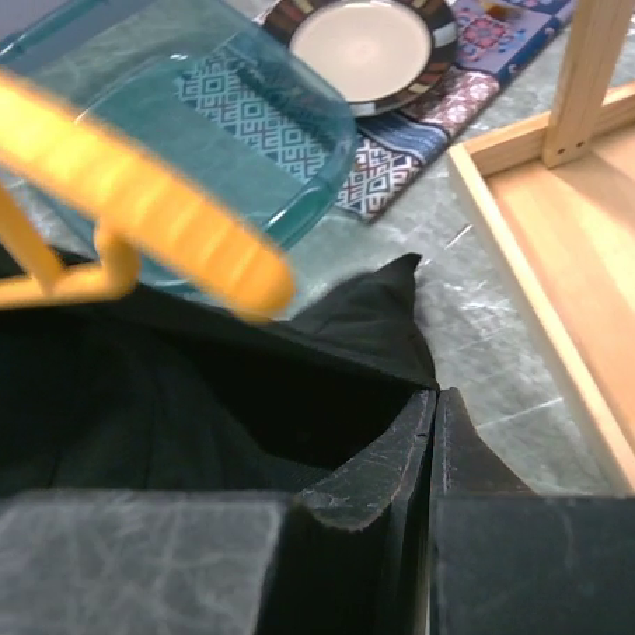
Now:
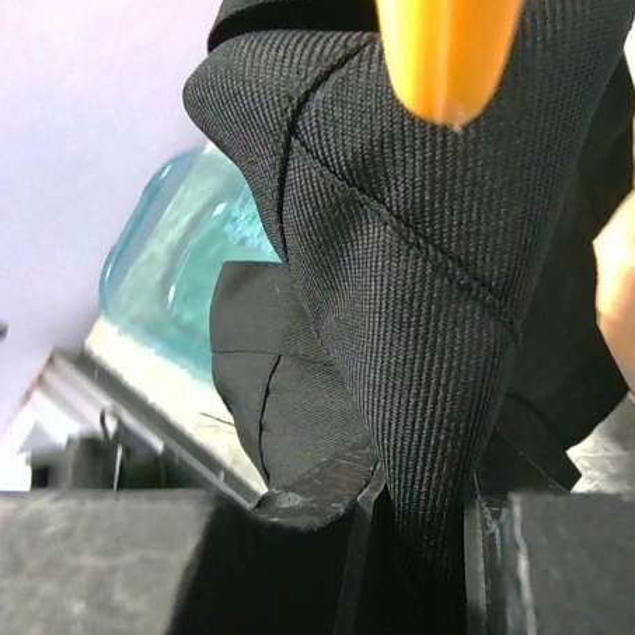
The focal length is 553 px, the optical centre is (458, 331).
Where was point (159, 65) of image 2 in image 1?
out of view
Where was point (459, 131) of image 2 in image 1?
moved
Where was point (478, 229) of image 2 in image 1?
moved
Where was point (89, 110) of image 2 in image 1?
out of view
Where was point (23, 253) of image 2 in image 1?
out of view
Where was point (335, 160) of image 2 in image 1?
moved
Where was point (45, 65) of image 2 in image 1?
out of view
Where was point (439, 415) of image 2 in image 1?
moved
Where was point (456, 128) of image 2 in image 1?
moved
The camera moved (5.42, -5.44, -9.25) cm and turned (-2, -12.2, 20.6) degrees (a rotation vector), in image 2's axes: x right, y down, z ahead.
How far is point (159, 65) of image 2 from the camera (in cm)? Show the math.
Same point in image 1: out of view, so can't triangulate
Depth: about 76.6 cm
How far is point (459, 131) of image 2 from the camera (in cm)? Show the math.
Same point in image 1: it moved, so can't triangulate
Depth: about 7.6 cm
